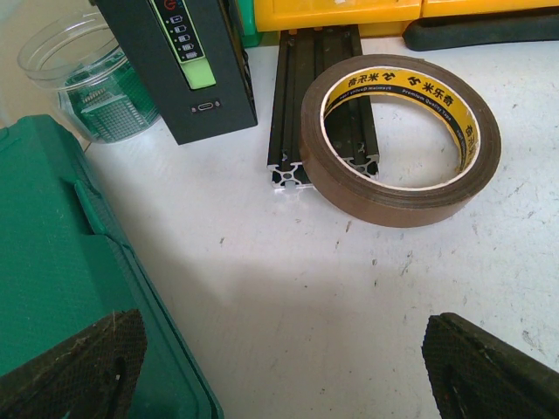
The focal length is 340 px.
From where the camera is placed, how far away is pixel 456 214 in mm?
170

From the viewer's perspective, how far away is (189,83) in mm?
200

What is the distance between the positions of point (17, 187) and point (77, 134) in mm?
100

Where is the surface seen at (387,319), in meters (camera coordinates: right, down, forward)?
(0.044, 0.046, 0.147)

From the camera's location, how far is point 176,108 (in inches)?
8.28

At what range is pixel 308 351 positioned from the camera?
0.477ft

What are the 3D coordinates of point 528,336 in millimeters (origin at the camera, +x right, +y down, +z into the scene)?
(97, 49, 133)

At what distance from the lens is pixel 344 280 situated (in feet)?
0.529

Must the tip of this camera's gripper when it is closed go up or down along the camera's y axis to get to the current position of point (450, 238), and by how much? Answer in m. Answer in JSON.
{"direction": "up", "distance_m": 0.021}

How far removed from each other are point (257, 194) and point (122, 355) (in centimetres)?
12.9

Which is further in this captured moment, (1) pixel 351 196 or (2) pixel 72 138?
(2) pixel 72 138

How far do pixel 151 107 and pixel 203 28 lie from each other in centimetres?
9.4

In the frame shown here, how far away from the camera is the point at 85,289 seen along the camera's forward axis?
0.127 metres

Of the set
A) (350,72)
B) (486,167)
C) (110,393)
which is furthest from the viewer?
(350,72)

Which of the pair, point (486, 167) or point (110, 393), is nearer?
point (110, 393)

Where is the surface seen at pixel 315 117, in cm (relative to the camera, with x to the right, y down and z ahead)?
(1.5, -4.7, 16.7)

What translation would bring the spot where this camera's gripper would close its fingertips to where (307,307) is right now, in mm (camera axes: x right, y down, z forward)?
(9, 10, 61)

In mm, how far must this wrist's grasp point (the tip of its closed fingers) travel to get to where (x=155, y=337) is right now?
58

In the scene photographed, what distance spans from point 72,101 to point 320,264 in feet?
0.635

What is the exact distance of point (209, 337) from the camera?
157 millimetres

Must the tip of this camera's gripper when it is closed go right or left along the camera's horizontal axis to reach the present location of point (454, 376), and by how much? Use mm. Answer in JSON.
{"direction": "right", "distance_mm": 40}

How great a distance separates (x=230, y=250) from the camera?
0.182 meters

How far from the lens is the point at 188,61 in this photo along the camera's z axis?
188 mm

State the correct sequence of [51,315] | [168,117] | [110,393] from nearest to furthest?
[110,393] → [51,315] → [168,117]

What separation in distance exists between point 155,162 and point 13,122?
142 mm

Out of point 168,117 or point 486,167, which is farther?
point 168,117

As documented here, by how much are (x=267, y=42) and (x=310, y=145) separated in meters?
0.175
